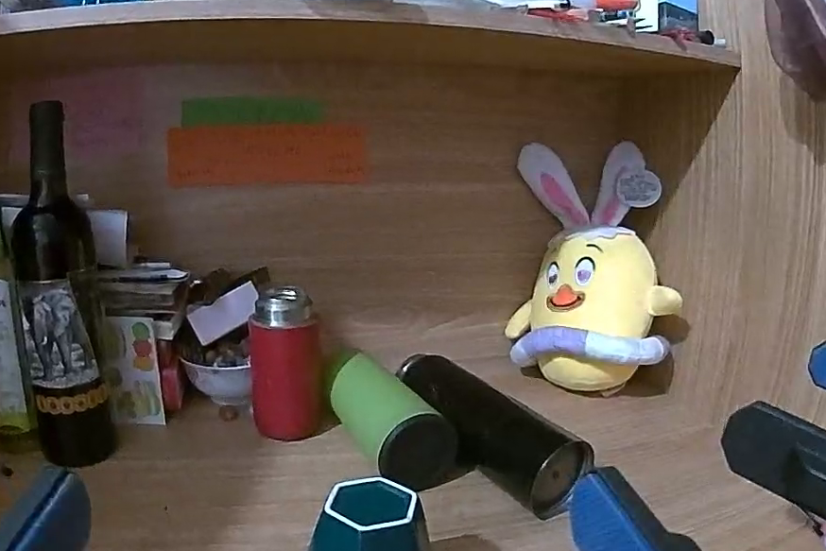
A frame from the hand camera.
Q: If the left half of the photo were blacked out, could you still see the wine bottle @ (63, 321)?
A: No.
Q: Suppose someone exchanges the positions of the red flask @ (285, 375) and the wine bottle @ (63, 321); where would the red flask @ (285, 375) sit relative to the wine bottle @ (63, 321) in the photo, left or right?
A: Left.
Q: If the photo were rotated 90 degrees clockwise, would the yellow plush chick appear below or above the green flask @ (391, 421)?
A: Below.
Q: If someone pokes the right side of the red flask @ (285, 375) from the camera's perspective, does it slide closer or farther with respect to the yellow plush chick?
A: Farther.
